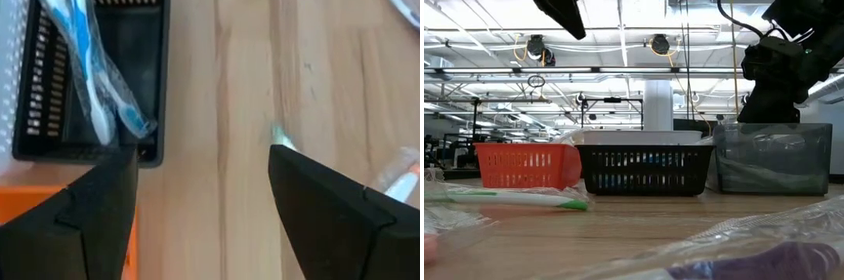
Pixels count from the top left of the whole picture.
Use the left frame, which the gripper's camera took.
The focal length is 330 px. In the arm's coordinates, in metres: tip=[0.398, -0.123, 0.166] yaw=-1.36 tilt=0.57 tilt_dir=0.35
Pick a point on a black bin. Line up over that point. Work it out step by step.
Black bin: at (146, 54)
Going straight down, the gripper lands at: (201, 164)
Offset right in the image ~ -0.046 m
Offset up in the image ~ 0.096 m
Image right, in the arm's axes = (cos(yaw), sin(yaw)) = (cos(-1.36), sin(-1.36)) = (0.209, -0.978)
Image up, in the arm's axes = (-sin(yaw), cos(yaw)) = (0.978, 0.209)
Move = offset right * image right + offset up * image up = -0.046 * (0.209, -0.978) + 0.096 * (0.978, 0.209) = (0.084, 0.065) m
Goal = tip + move = (0.398, -0.123) + (0.084, 0.065) = (0.482, -0.058) m
Distance to move = sqrt(0.084**2 + 0.065**2) = 0.106 m
Lined up already (within 0.02 m)? 0.106 >= 0.02, so no
